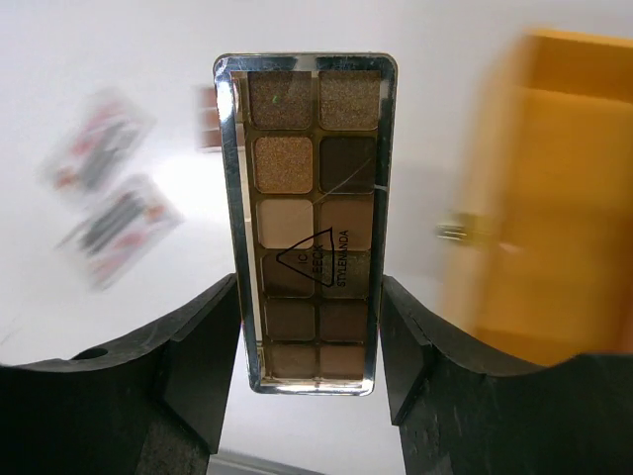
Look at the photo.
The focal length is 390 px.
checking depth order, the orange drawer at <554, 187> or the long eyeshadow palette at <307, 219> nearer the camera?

long eyeshadow palette

